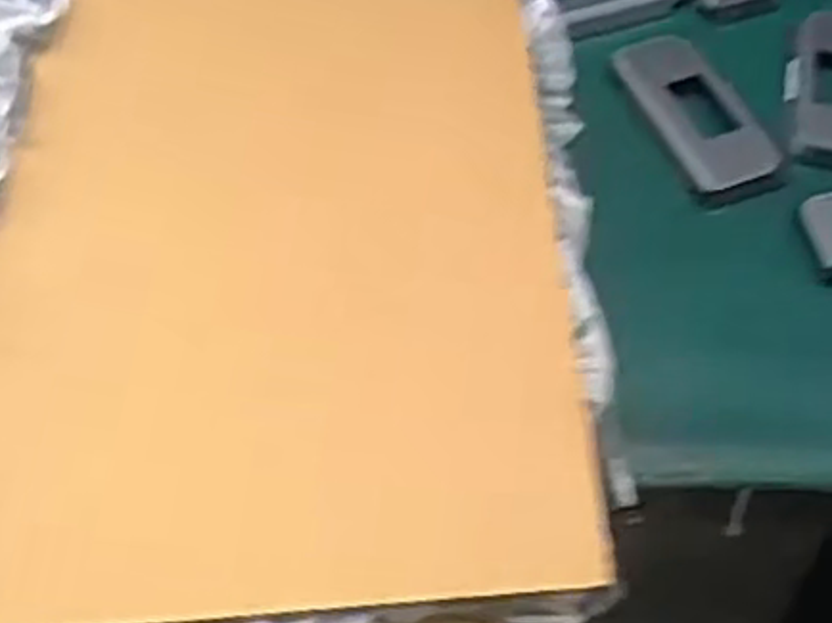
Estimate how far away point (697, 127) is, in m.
0.44
